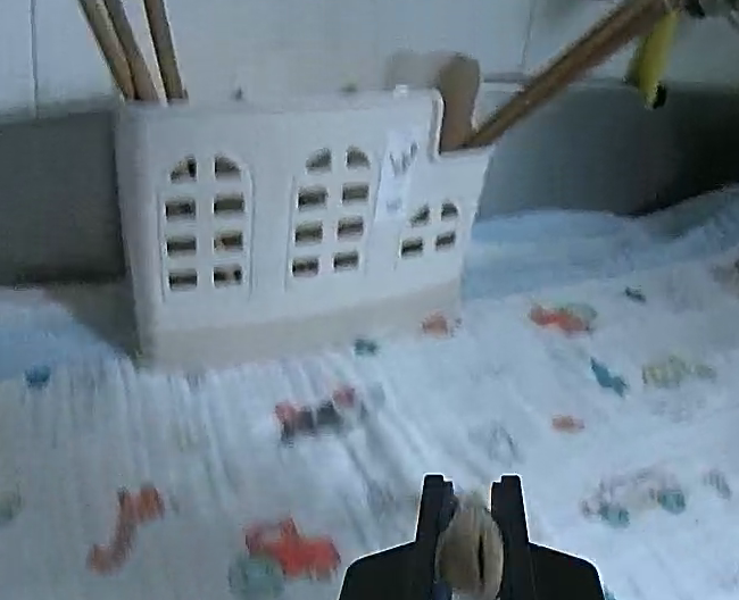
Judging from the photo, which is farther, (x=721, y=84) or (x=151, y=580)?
(x=721, y=84)

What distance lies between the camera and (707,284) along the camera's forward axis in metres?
0.47

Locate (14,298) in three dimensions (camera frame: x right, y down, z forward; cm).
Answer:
(-20.1, -0.2, 35.8)

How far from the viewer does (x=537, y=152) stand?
0.50 meters

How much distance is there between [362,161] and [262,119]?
56mm

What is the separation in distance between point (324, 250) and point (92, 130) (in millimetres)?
151

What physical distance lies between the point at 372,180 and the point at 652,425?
0.626 feet

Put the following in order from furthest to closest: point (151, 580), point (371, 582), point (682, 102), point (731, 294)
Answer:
point (682, 102) > point (731, 294) > point (151, 580) > point (371, 582)

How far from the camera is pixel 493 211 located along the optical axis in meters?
0.51

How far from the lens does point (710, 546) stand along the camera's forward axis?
0.895 feet

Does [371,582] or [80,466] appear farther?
[80,466]

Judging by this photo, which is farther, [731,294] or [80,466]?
[731,294]

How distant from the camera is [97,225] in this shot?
1.278ft

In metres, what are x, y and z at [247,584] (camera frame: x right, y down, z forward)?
(-0.049, 0.107, 0.250)

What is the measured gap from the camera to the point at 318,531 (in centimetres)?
27.4

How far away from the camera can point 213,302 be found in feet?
1.12

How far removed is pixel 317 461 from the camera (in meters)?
0.31

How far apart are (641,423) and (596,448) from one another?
36 mm

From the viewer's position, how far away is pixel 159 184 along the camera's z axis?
0.29m

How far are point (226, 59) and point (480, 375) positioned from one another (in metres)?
0.23

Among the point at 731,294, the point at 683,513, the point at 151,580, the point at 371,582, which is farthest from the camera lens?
the point at 731,294

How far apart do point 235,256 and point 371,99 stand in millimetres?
96

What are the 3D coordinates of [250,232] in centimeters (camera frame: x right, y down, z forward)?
(-5.6, -3.2, 32.5)
